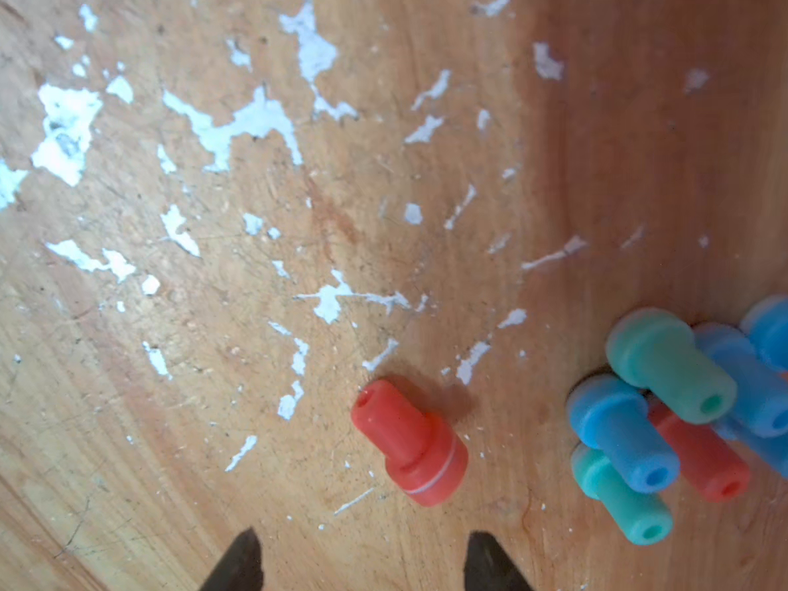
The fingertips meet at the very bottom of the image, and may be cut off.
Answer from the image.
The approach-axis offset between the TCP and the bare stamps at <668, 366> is 2.2in.
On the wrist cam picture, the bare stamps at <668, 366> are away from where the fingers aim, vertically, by 0.4in up.
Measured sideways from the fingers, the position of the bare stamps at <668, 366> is 3.7in right.
